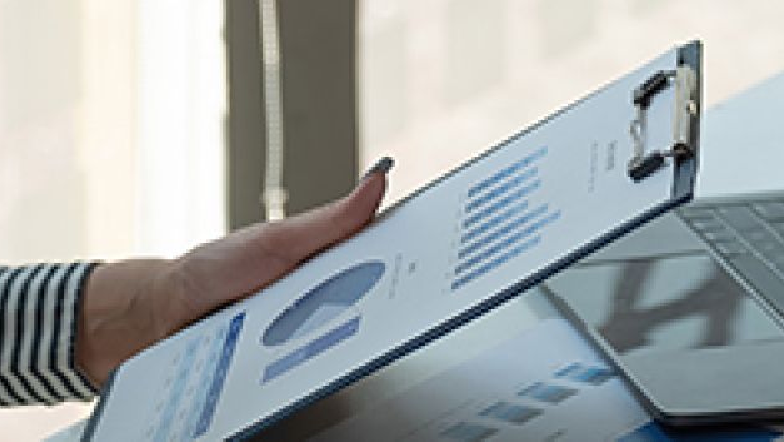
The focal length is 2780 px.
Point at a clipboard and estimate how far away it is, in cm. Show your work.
Pixel: (423, 262)
Opposite edges: (83, 437), (698, 107)
Span in the image = sqrt((698 - 83)^2 + (437 - 107)^2) = 698 px
Physical span ≈ 30.9 cm
Distance = focal length * physical span / span in the image = 2780 * 30.9 / 698 = 123.1 cm
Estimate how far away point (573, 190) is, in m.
1.20
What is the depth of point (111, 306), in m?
1.57
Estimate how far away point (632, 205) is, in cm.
113.5
